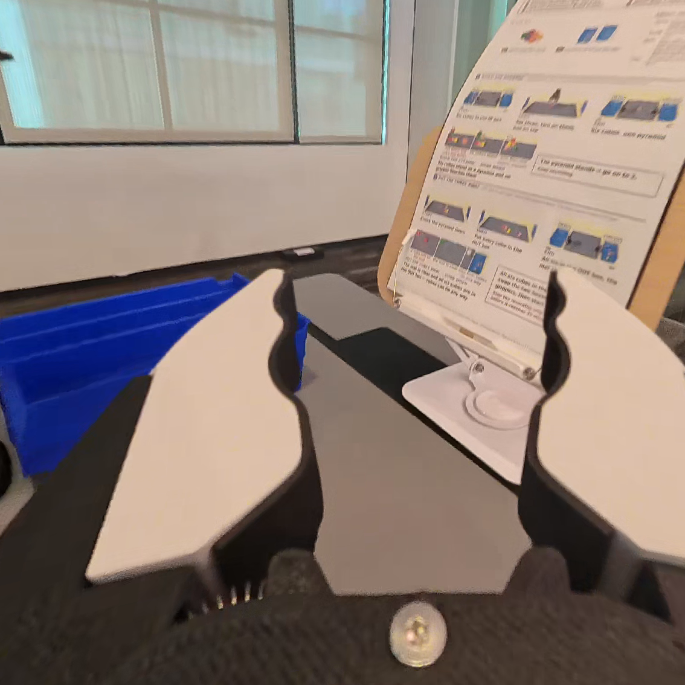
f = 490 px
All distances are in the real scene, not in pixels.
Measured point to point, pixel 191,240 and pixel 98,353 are 258.6 centimeters apart.
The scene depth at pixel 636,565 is 5.9 centimeters.
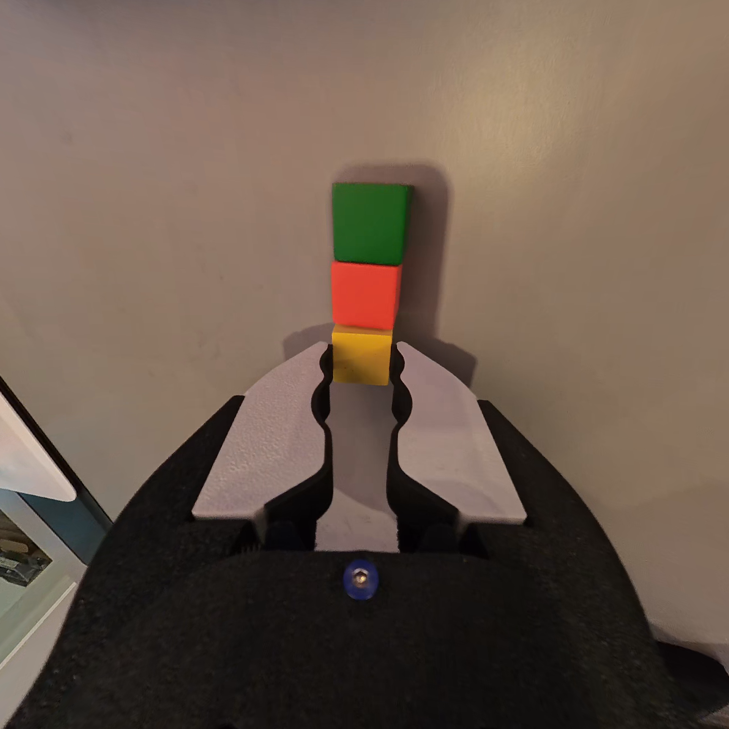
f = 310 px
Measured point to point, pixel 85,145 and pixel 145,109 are 3.7 centimeters apart.
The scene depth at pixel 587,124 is 10.0 centimeters.
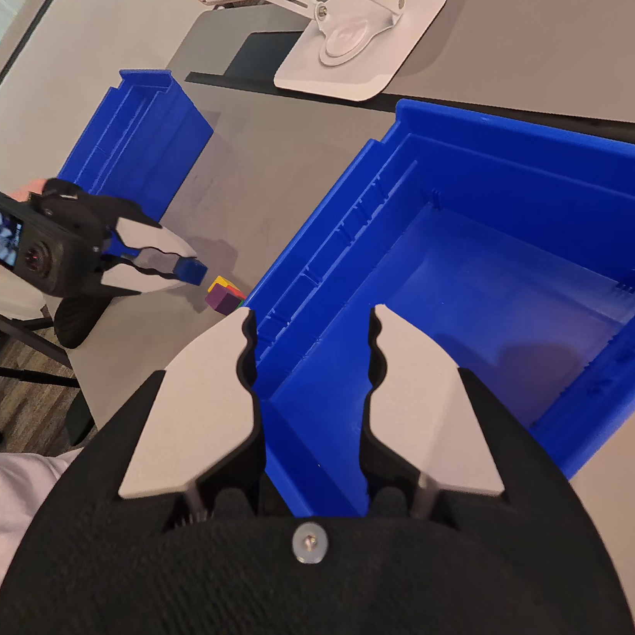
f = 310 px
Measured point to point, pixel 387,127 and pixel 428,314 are 24.0 centimeters apart.
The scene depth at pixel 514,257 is 25.7 centimeters.
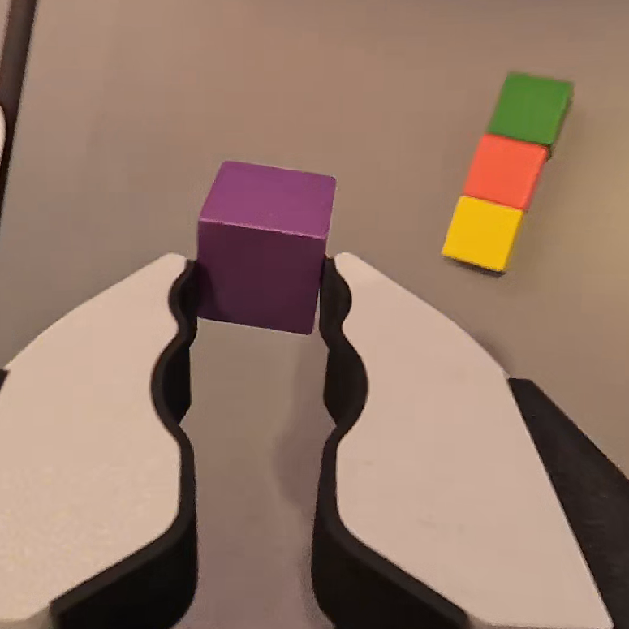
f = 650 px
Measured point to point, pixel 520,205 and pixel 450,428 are 19.8 centimeters apart.
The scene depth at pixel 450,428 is 8.8 centimeters.
